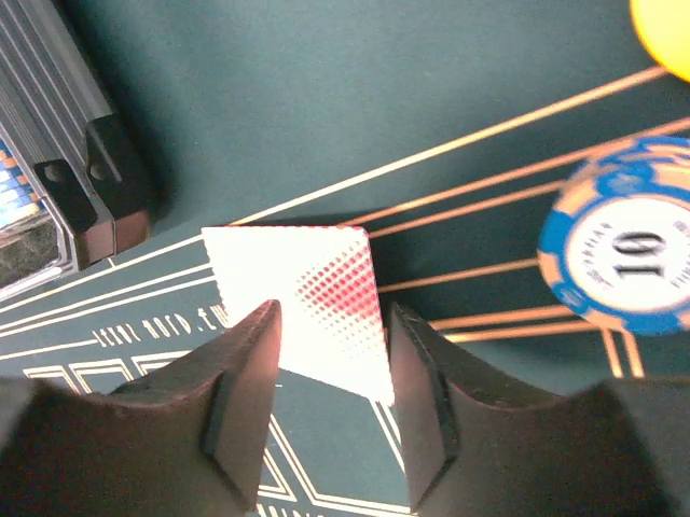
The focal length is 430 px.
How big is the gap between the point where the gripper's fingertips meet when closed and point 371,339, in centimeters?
1.8

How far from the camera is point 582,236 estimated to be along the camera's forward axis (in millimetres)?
95

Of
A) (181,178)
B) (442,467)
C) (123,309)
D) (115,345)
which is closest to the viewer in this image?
(442,467)

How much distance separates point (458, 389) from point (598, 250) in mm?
49

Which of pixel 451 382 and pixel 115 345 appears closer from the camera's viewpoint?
pixel 451 382

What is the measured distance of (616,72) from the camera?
3.75 inches

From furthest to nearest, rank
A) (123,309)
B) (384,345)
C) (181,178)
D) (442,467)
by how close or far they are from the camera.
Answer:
(123,309) > (181,178) > (384,345) > (442,467)

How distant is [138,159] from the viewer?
0.165 meters

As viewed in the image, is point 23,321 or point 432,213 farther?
point 23,321

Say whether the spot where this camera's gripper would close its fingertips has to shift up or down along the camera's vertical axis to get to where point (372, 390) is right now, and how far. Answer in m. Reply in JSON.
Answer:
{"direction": "down", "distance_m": 0.033}

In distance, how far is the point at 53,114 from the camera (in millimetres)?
143

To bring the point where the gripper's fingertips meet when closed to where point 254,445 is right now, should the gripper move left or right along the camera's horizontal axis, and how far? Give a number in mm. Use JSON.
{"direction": "left", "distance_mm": 20}

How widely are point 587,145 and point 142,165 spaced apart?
0.501 ft

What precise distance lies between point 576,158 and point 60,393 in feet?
0.377

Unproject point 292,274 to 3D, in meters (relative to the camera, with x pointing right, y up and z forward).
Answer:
(-0.019, -0.006, 0.161)

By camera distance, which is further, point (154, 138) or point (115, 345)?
point (115, 345)

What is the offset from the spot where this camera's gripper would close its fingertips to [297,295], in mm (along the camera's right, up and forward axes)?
(-15, 4, 16)

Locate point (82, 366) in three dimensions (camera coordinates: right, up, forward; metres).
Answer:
(-0.188, -0.079, 0.304)

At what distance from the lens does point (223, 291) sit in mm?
189

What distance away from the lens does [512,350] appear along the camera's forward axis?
5.45 inches

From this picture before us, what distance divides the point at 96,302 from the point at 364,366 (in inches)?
7.14

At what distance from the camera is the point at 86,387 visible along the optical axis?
1.043 ft

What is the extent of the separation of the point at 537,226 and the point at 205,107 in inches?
4.67

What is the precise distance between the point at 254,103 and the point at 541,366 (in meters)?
0.128

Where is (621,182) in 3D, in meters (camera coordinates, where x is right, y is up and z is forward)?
(0.058, 0.016, 0.087)

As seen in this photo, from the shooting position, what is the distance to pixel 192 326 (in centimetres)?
21.7

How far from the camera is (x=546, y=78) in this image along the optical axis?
102mm
